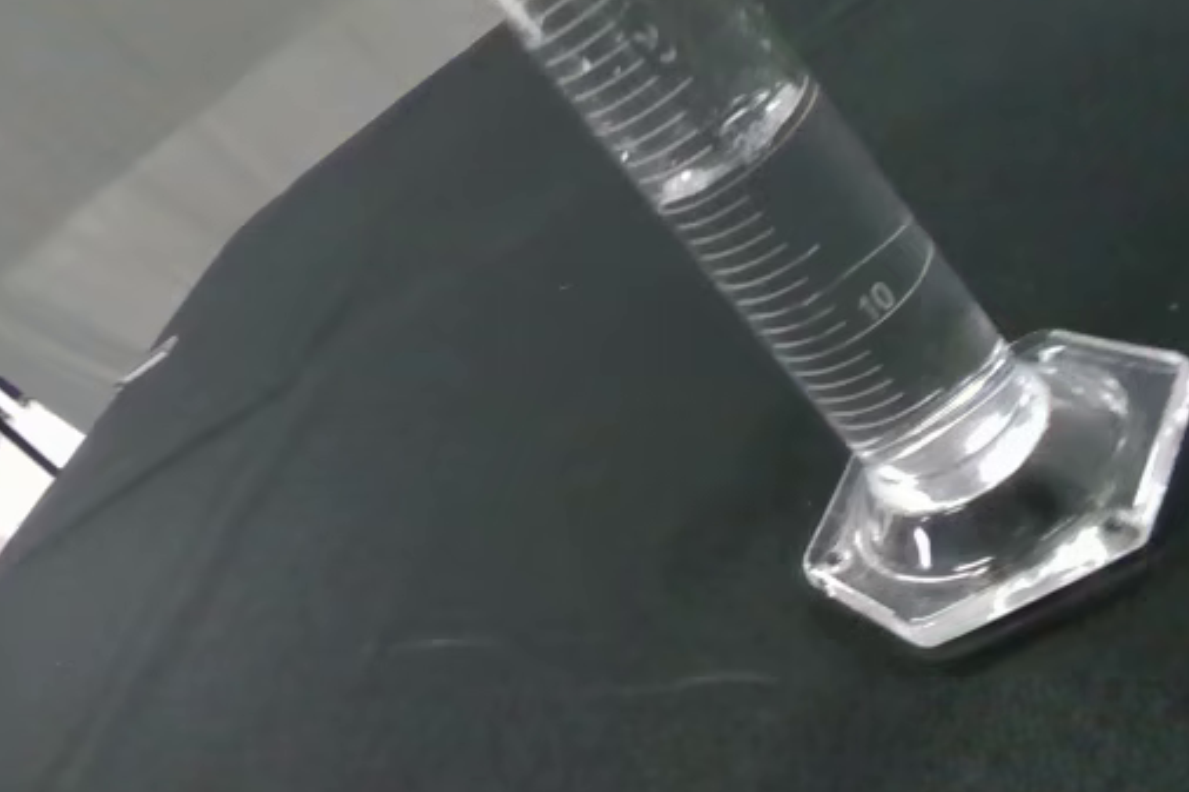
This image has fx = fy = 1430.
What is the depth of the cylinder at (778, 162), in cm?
18.7
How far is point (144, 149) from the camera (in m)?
1.56
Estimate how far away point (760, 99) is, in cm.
18.3
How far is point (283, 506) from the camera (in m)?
0.46
